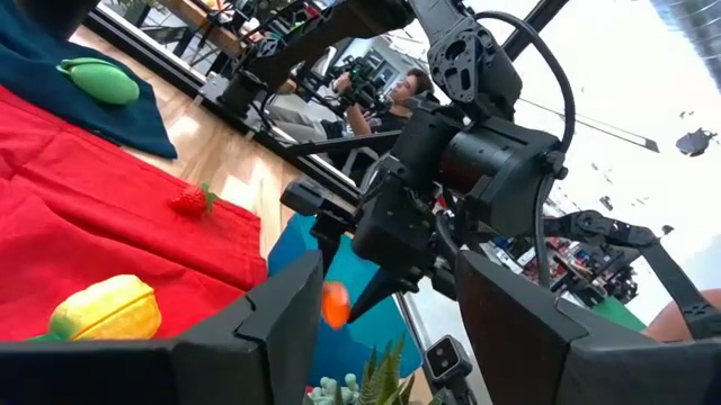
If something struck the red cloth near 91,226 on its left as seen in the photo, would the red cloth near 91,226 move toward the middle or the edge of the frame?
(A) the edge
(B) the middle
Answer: B
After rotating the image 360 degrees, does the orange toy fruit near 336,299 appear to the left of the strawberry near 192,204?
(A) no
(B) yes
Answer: A
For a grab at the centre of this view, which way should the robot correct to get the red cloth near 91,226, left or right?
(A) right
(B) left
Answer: B
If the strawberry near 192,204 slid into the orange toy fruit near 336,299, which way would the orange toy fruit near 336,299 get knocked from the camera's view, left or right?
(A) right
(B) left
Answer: A
